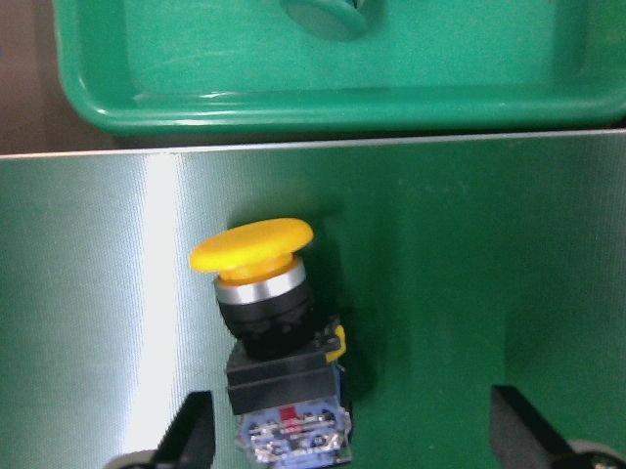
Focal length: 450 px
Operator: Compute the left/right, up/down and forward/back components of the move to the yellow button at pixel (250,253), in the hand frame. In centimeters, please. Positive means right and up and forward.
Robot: [-3.0, 5.5, -2.5]
